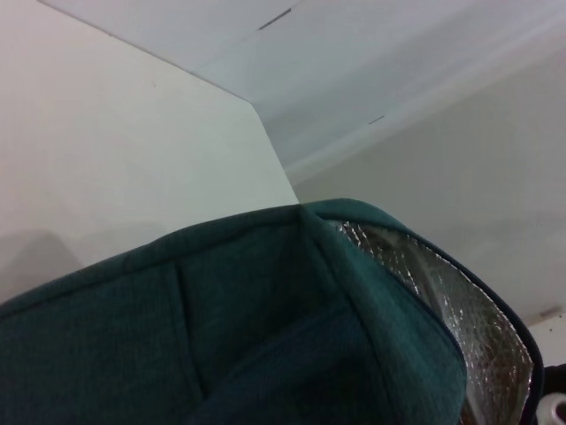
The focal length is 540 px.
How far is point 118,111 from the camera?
0.45m

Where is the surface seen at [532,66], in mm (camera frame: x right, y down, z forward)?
(645, -375, 1375)

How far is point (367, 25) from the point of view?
2.379 ft

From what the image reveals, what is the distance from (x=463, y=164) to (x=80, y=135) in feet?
4.11

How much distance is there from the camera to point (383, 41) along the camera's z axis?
80.7 centimetres

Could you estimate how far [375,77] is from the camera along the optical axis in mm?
950

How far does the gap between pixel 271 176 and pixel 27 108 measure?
43.6 centimetres

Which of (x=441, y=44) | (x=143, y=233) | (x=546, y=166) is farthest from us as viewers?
(x=546, y=166)

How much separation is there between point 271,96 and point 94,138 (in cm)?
46.3

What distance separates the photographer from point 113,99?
0.45m

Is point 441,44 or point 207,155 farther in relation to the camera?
point 441,44

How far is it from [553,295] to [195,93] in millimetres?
1257

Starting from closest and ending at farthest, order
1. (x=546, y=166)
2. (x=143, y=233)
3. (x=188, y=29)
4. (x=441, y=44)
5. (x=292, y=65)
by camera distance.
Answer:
(x=143, y=233), (x=188, y=29), (x=292, y=65), (x=441, y=44), (x=546, y=166)

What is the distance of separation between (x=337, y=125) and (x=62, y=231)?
88.1cm

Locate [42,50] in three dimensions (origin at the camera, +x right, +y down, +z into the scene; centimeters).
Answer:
(-16.9, -11.9, 39.2)

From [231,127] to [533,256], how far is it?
110.9 cm

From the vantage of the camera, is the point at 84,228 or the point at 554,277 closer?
the point at 84,228

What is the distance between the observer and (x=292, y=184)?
1.53 metres

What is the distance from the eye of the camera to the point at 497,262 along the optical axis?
1494mm

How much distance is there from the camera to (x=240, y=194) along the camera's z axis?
0.62 meters

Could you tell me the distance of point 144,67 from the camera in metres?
0.54

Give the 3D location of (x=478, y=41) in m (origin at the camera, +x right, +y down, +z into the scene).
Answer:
(0.371, -0.321, 1.003)

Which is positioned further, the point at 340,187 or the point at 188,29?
the point at 340,187
